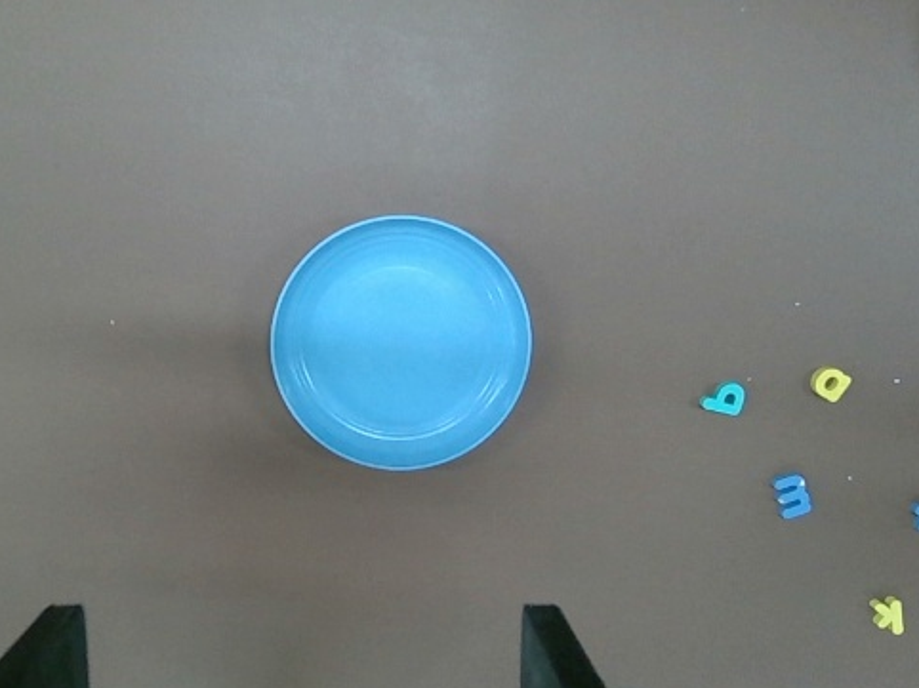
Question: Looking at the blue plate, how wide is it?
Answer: roughly 7.7 in

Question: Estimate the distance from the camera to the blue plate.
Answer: roughly 22.6 in

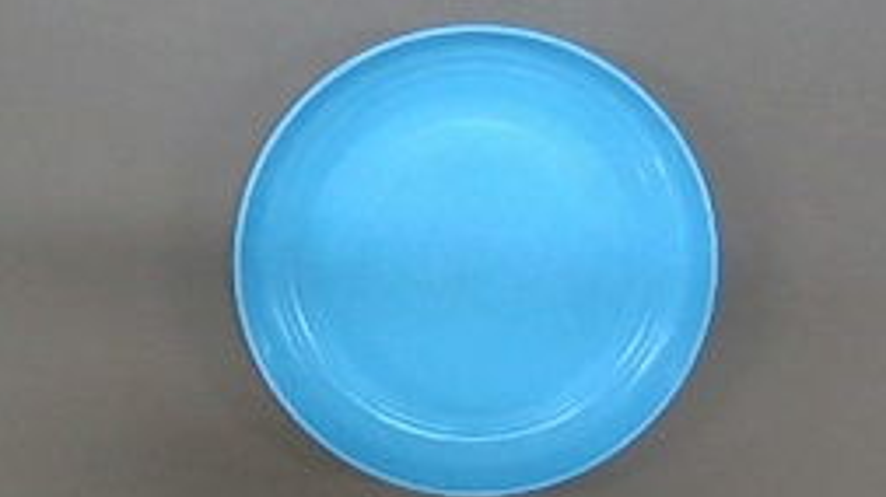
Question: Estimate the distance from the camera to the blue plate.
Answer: roughly 22.3 in

